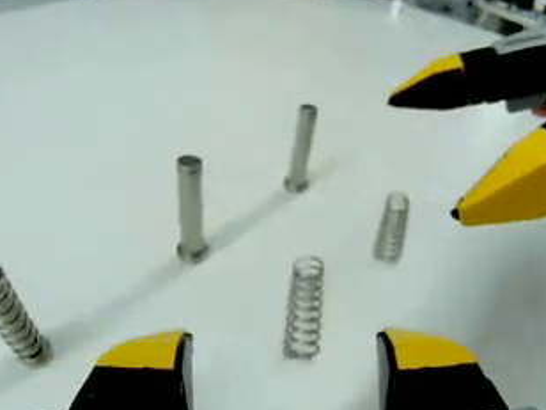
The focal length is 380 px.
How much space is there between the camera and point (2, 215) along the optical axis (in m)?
0.194

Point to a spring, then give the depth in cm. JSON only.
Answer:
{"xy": [4, 309], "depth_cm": 10.7}

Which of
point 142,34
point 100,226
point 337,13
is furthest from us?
point 337,13

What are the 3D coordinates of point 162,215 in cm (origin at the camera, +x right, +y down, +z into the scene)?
(-6.6, 0.7, 21.8)

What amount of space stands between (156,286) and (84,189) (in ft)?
0.317

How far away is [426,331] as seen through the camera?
0.171m

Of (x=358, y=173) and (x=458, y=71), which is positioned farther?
(x=358, y=173)

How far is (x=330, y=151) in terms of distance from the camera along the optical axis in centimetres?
29.8

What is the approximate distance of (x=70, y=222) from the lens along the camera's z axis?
20.1 cm

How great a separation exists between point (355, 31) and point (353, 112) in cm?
44.1

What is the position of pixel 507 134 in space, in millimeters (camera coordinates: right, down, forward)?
(283, -77, 382)

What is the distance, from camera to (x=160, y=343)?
9.6 centimetres

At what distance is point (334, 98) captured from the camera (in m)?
0.388

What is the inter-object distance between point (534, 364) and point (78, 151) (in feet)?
1.082

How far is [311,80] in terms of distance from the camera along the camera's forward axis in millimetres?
423

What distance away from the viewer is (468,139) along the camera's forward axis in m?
0.351

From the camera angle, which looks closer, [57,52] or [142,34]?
[57,52]

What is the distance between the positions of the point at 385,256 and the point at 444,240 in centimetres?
5.1
